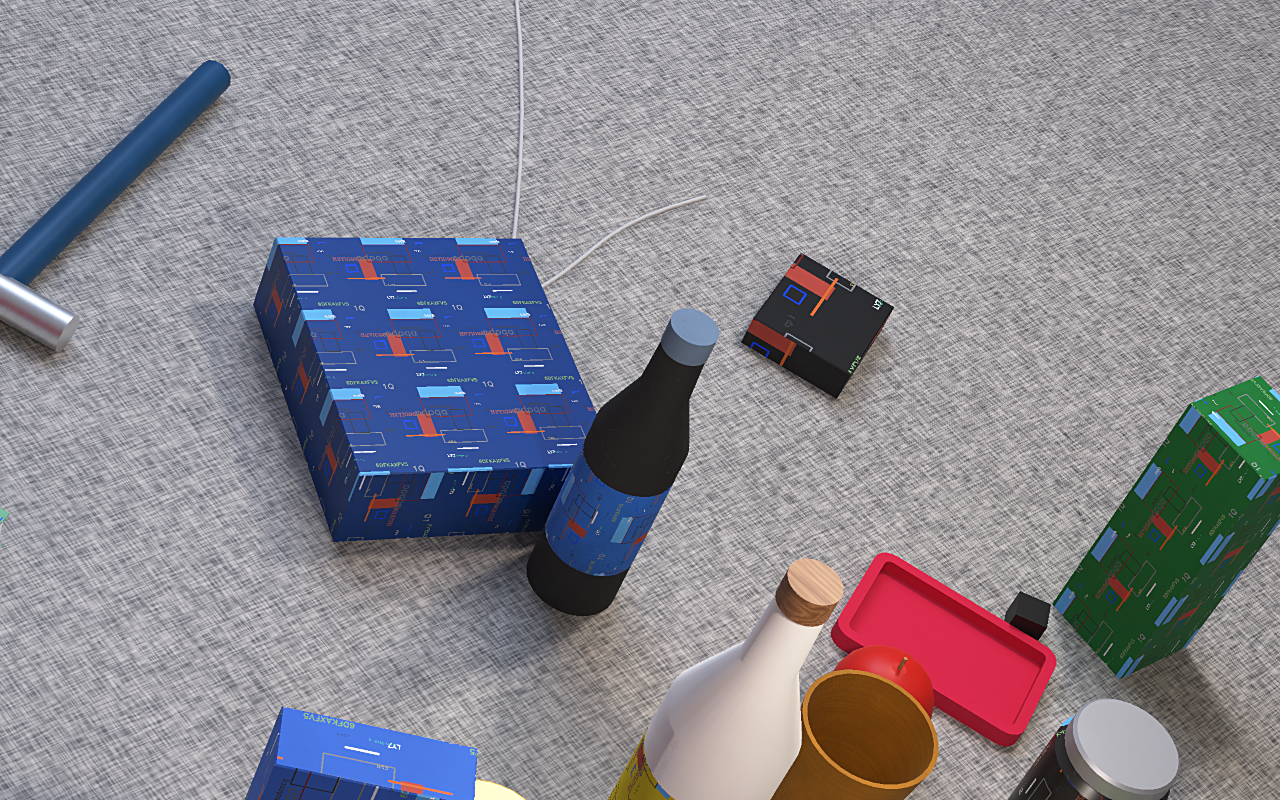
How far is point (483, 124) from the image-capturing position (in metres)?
1.985

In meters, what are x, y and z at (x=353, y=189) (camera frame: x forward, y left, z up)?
(1.885, 0.202, 0.149)

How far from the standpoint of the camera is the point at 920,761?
5.157 feet

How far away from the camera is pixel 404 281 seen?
1.740 metres

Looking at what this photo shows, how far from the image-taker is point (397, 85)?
1.983 meters

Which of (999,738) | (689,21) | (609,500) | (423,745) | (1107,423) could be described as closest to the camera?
(423,745)

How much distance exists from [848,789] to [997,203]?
2.403ft

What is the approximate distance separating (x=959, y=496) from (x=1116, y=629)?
0.505 feet

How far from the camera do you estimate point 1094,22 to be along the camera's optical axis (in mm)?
2377

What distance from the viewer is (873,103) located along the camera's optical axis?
2174 mm

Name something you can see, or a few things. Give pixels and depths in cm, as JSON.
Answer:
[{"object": "box", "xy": [817, 325], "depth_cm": 191.1}]

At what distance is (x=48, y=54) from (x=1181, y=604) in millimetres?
868

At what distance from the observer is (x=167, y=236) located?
5.869 feet

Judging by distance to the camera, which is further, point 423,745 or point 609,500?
point 609,500

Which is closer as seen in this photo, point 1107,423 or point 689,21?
point 1107,423

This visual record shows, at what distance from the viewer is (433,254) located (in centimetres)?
176.8

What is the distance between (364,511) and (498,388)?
0.415 feet

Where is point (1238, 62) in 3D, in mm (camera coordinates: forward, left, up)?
(2413, -541, 305)
